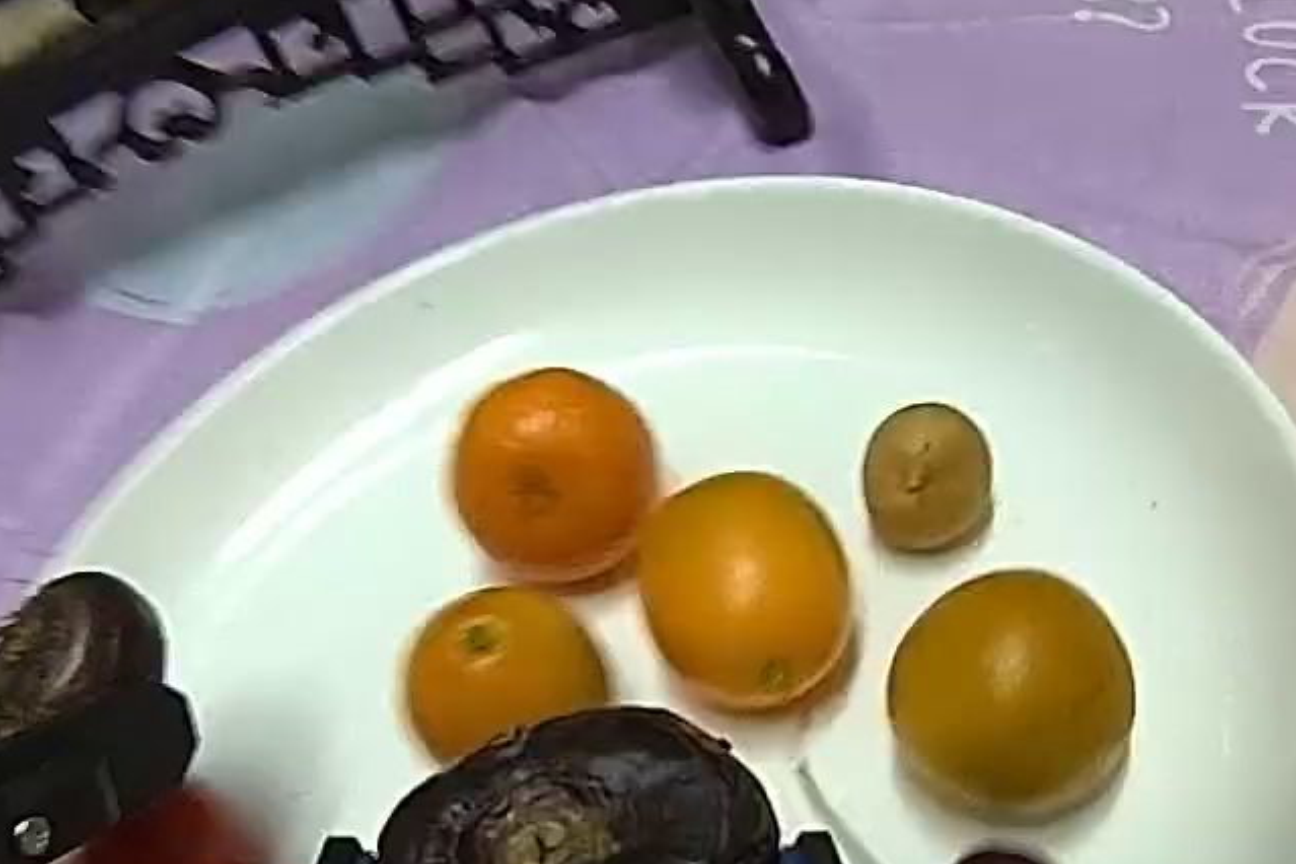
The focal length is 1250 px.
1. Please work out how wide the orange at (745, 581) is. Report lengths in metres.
0.034
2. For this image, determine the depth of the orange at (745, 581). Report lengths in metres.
0.197
